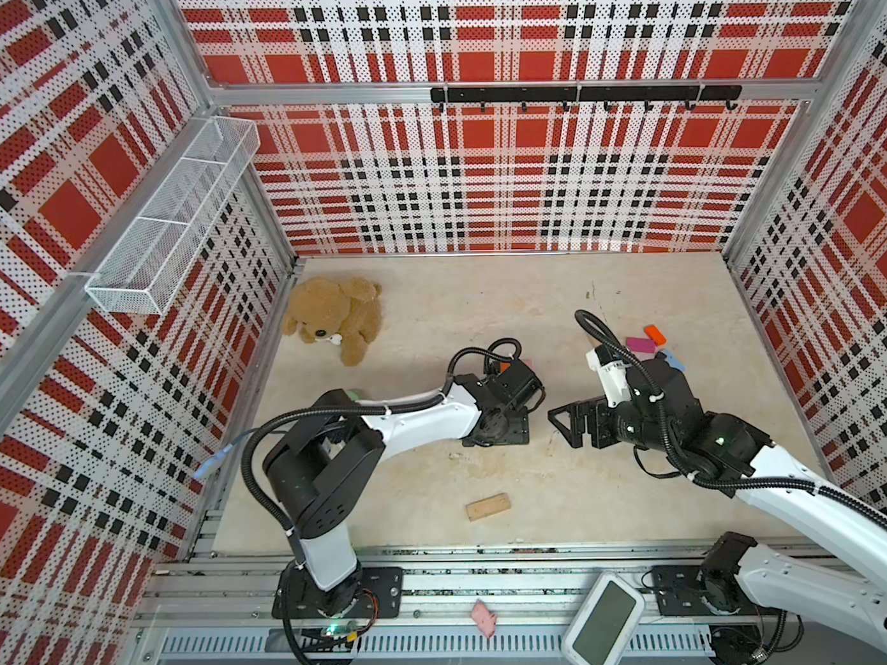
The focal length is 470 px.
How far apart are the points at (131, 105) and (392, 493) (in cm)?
77.5
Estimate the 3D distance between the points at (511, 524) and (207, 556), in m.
0.531
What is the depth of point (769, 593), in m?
0.598
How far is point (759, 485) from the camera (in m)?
0.500
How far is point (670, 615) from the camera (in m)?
0.725
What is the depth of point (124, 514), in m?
0.712
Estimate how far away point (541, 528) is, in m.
0.819
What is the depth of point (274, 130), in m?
0.989
